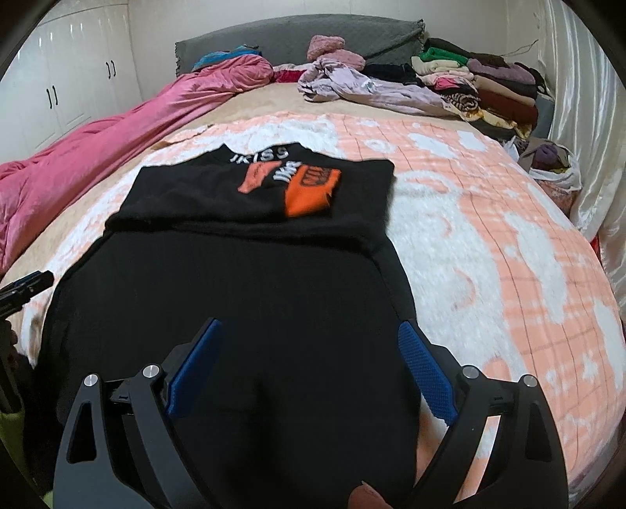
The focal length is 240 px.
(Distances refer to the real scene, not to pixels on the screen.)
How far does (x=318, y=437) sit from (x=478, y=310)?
0.518 feet

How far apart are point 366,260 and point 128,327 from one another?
0.22 metres

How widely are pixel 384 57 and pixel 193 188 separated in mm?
1912

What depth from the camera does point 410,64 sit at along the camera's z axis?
1.28 metres

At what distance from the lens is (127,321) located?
16.6 cm

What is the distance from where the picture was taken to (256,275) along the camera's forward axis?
200 mm

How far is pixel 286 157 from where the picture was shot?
345 millimetres

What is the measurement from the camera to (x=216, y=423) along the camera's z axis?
0.12 metres

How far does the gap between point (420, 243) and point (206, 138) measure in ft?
1.82

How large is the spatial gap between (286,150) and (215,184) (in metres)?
0.13

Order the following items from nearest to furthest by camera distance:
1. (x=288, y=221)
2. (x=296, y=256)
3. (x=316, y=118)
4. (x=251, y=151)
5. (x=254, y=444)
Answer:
1. (x=254, y=444)
2. (x=296, y=256)
3. (x=288, y=221)
4. (x=251, y=151)
5. (x=316, y=118)

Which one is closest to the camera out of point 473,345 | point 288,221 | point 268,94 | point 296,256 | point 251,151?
point 473,345

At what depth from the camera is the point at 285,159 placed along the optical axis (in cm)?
34.3

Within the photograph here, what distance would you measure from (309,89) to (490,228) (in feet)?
2.73

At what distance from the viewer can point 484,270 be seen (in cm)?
18.8

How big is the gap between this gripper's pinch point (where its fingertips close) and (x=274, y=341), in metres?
0.04

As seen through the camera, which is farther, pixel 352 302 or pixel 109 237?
pixel 109 237

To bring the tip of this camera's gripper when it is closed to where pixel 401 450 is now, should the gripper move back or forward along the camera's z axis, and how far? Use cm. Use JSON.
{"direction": "back", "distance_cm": 2.8}

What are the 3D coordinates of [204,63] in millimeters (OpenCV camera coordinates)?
(-866, -1569, 1318)

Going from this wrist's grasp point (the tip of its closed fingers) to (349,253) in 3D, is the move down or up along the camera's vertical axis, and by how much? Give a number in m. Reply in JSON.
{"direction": "up", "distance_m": 0.040}

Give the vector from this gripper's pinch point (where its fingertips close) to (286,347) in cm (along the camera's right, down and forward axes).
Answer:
(-1.8, 2.5, 2.6)

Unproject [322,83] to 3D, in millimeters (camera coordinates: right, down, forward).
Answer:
(44, -682, 760)

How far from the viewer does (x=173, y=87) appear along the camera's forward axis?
696 mm

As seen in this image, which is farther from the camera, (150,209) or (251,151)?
(251,151)

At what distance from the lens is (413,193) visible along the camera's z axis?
285 mm

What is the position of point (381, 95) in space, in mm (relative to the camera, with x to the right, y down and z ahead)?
(236, -543, 648)
